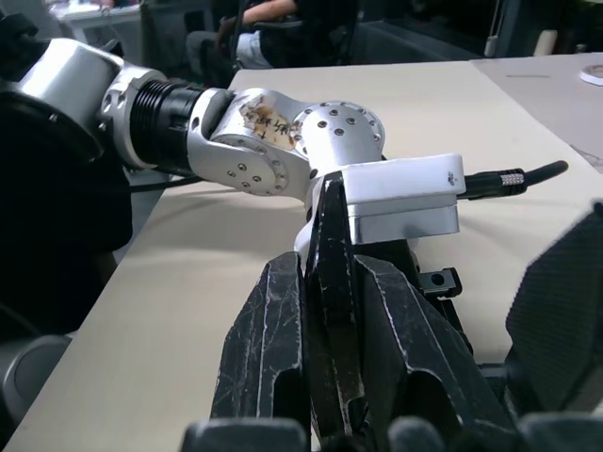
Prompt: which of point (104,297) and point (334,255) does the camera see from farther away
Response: point (104,297)

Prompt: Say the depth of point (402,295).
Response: about 2.9 inches

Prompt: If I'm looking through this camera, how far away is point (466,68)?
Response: about 23.5 inches

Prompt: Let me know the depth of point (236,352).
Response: about 2.4 inches

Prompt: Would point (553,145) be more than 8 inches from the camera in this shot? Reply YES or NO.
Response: YES

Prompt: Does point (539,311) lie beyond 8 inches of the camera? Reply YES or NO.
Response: NO

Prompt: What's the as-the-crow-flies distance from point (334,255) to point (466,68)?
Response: about 24.9 inches

